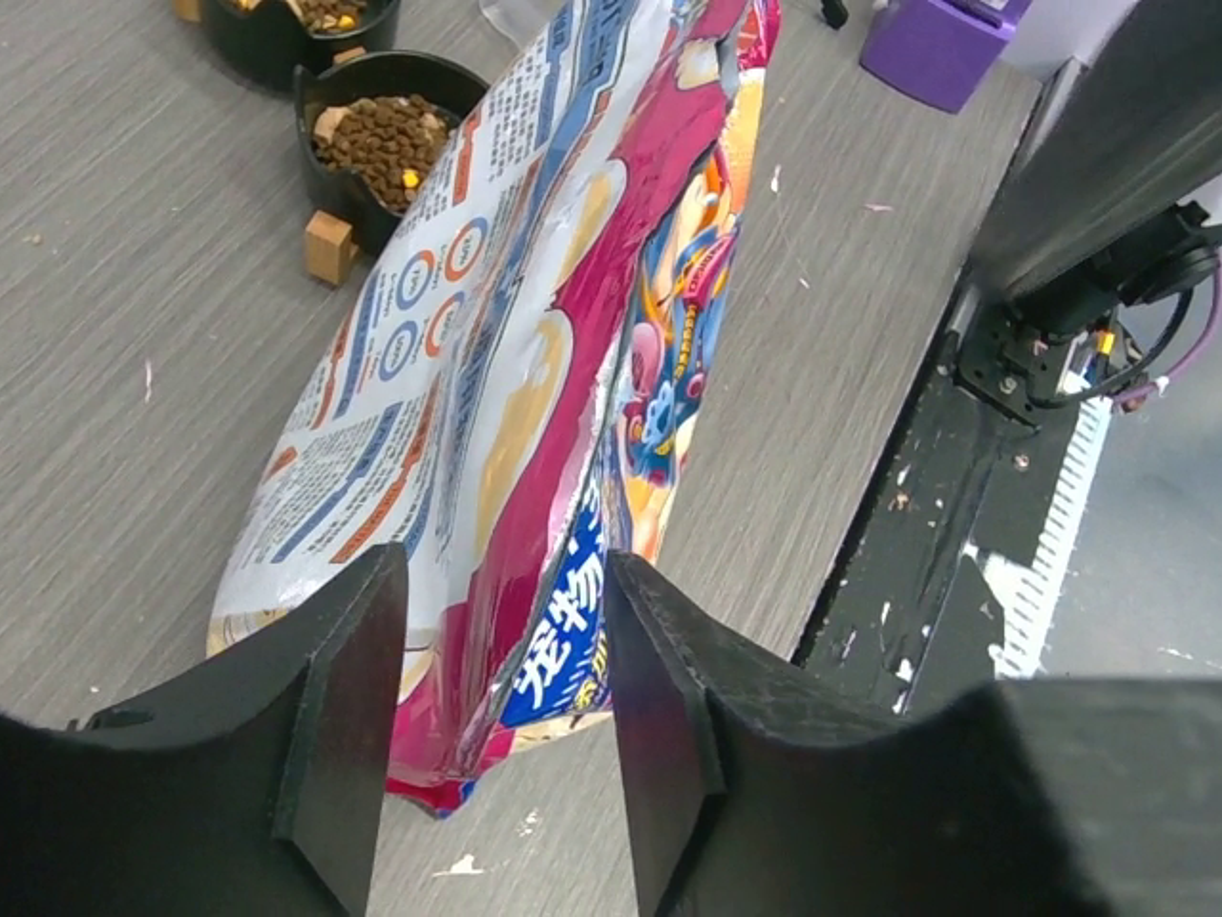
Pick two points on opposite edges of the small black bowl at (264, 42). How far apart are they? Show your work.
True span ≈ 11.0 cm
Edge pixels: (212, 46), (390, 46)
Span in pixels = 390 - 212 = 178 px
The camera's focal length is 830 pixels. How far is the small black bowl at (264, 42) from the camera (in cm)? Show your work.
Depth = focal length * true span / span in pixels = 830 * 11.0 / 178 = 51.3 cm
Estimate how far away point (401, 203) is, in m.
0.480
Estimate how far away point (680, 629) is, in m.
0.102
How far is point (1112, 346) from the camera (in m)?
0.596
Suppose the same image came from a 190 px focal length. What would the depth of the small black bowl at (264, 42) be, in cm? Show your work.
Depth = focal length * true span / span in pixels = 190 * 11.0 / 178 = 11.7 cm
